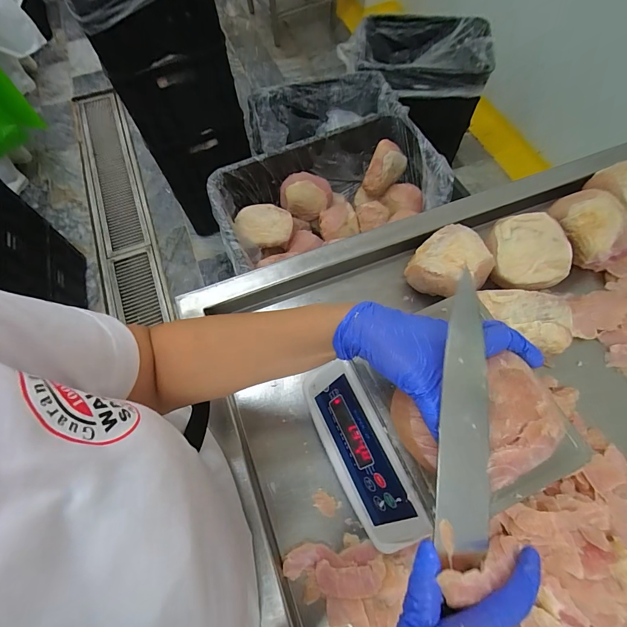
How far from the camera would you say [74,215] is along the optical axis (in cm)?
167.9

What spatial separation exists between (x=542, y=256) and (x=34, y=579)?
64.0 centimetres

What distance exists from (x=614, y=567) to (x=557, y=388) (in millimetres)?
216

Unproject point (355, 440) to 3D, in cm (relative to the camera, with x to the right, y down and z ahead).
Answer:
(5.1, 15.3, 42.0)

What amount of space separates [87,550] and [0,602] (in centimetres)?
3.7

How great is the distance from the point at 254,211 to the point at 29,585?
77.9 centimetres

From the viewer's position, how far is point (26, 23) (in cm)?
185.2

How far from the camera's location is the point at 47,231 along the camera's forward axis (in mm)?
1368

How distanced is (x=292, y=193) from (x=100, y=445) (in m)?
0.760

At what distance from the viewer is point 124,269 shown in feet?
5.308

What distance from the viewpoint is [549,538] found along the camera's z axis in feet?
1.286

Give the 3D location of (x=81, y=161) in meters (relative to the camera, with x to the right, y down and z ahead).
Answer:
(-1.190, -0.781, 1.780)

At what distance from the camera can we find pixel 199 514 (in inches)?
9.92

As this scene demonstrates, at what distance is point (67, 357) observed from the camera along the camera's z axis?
0.777 ft

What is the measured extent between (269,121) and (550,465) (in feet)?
4.538

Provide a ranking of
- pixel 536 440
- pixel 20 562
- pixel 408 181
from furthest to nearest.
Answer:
1. pixel 408 181
2. pixel 536 440
3. pixel 20 562

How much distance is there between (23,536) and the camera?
0.153 meters

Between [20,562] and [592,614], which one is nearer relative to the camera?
[20,562]

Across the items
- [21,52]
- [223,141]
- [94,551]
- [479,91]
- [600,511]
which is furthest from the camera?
[21,52]

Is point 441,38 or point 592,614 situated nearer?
point 592,614

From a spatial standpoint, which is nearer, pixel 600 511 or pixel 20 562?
pixel 20 562

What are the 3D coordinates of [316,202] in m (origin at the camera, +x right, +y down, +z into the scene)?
(0.008, -0.283, 0.881)

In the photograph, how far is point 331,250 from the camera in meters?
0.559
